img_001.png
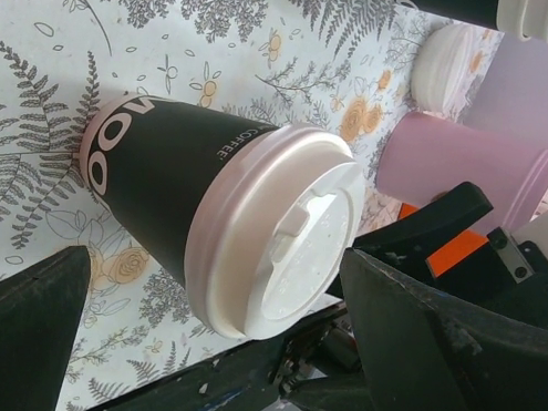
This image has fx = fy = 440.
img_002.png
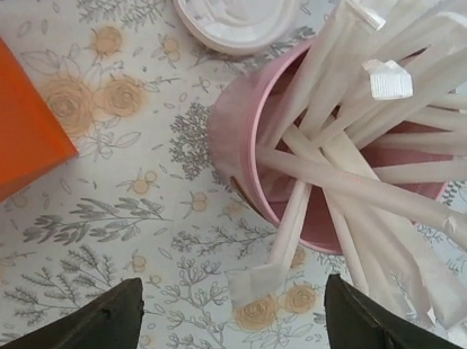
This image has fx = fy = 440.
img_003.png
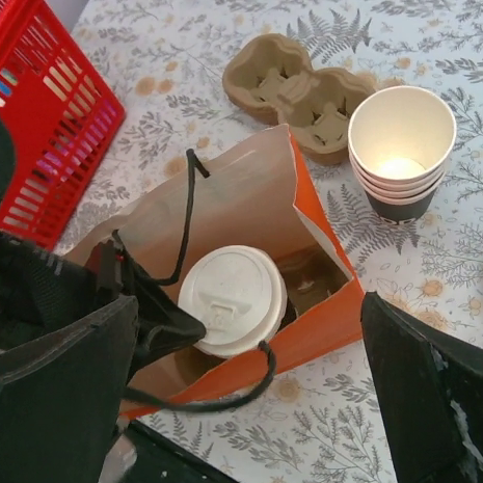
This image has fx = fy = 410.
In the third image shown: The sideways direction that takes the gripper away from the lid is right.
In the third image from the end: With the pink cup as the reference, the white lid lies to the left in the picture.
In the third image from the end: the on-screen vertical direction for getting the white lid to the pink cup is up
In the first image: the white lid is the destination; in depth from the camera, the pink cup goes closer
